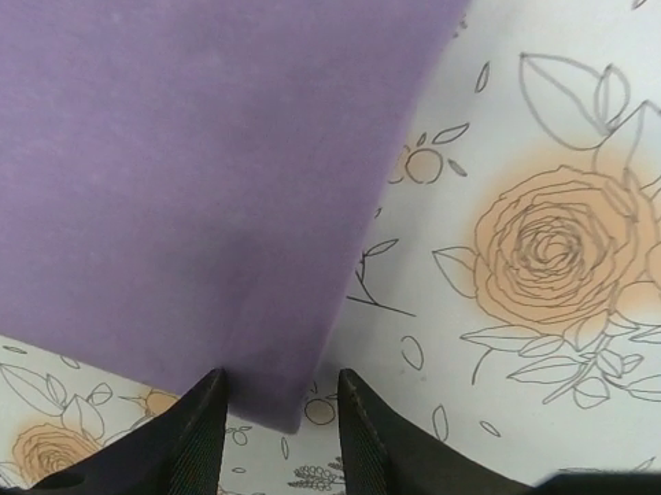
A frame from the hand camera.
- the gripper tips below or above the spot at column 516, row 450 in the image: Above
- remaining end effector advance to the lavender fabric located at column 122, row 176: 2.7 centimetres
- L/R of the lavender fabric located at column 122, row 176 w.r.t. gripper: Left
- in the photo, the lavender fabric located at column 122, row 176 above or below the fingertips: Above
